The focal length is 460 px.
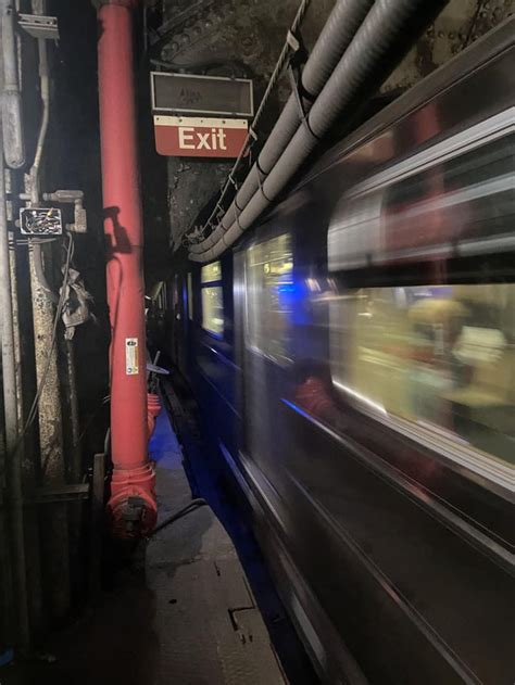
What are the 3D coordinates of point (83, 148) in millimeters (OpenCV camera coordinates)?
(-1273, -1420, 3350)

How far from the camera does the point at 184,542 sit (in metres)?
3.28

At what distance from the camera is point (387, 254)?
1798mm

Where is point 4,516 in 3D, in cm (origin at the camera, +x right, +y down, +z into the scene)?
(-132, 91, 239)

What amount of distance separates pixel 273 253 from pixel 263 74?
1.50 metres

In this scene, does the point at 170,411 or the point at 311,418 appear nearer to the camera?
the point at 311,418

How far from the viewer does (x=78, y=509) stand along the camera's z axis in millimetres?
2814

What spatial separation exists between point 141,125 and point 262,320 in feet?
6.24

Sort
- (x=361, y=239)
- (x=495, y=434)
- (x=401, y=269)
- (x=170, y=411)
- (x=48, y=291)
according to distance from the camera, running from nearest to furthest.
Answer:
(x=495, y=434), (x=401, y=269), (x=361, y=239), (x=48, y=291), (x=170, y=411)

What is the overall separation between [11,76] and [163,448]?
13.5ft

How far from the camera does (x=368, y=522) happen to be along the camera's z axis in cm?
192

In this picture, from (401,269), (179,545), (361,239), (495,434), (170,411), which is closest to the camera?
(495,434)

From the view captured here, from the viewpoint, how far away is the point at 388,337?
1.86 metres

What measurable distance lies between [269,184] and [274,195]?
109 millimetres

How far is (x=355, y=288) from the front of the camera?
2.08 meters

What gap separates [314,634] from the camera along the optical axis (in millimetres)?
2447

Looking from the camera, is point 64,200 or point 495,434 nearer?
point 495,434

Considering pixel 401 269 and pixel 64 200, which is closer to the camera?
pixel 401 269

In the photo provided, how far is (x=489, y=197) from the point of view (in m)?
1.28

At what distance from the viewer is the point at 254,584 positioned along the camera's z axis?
3754 millimetres

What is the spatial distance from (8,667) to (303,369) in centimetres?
217

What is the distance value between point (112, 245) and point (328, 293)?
1.52 metres

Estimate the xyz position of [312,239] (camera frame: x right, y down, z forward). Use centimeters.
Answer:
(30, -57, 254)
